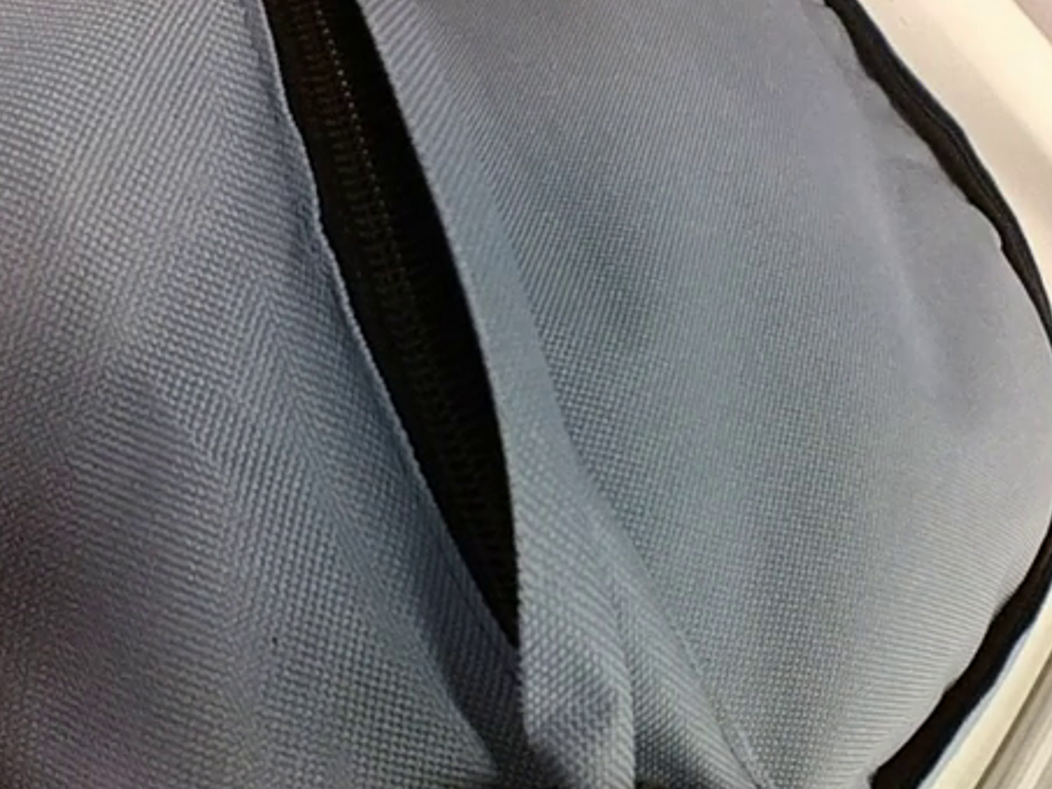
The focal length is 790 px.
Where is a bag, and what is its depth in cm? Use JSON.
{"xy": [475, 378], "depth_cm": 9.4}
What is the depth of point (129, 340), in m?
0.075
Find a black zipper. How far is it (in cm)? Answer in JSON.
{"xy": [382, 226], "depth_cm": 9.2}
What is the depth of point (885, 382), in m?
0.144
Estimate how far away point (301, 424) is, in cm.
8.4
